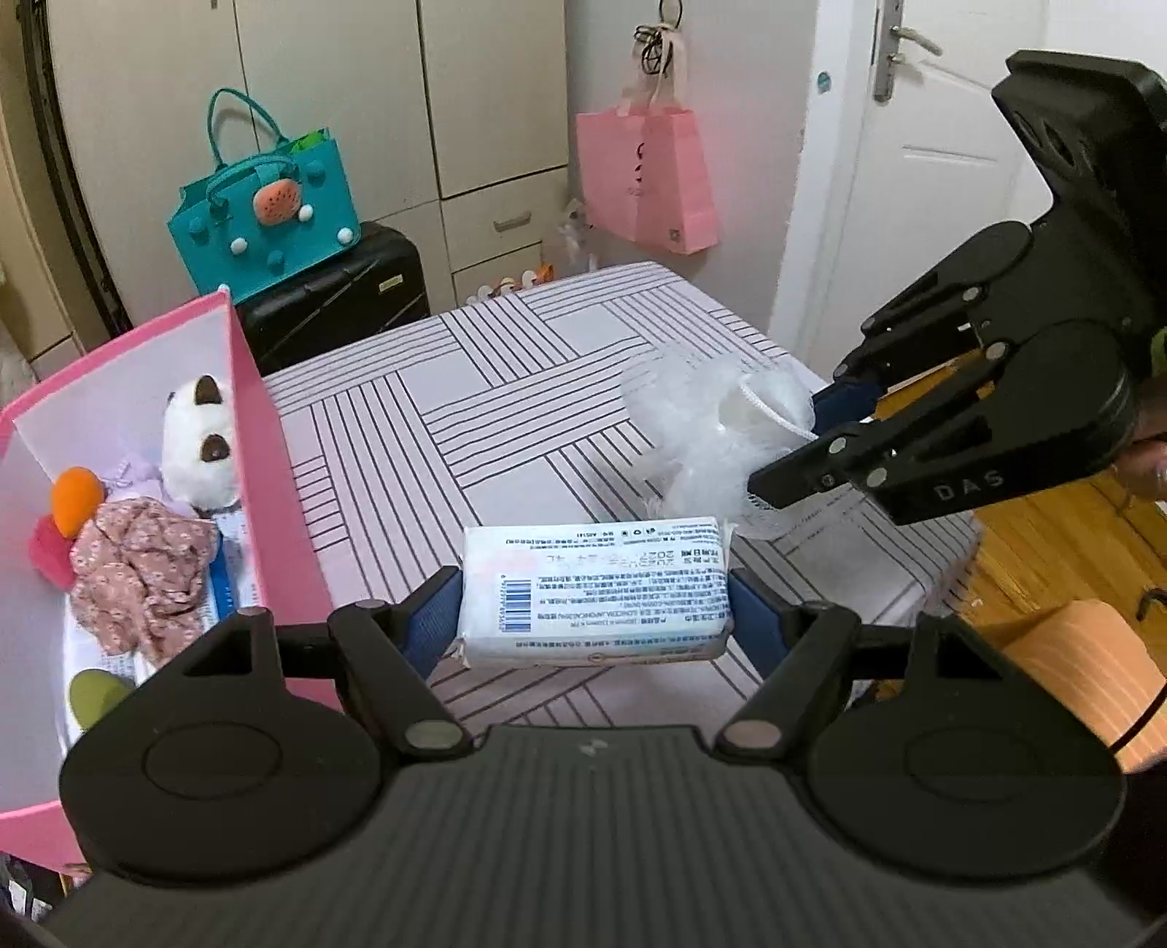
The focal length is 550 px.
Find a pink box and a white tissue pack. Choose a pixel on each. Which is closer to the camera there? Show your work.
Pink box: at (180, 340), depth ≈ 27.3 cm
White tissue pack: at (581, 593), depth ≈ 14.5 cm
Compare the depths: 14.5 < 27.3
Closer to the camera: white tissue pack
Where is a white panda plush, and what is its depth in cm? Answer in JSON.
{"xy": [200, 475], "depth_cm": 25.7}
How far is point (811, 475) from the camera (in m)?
0.182
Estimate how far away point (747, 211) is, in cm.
84.1
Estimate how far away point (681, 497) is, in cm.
21.1
